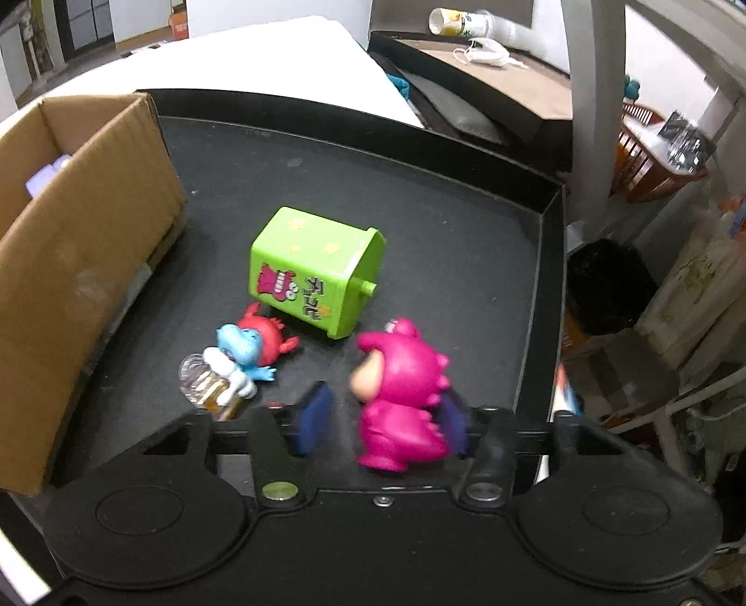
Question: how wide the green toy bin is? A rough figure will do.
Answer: approx. 6 cm

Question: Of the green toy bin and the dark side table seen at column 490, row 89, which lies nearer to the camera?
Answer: the green toy bin

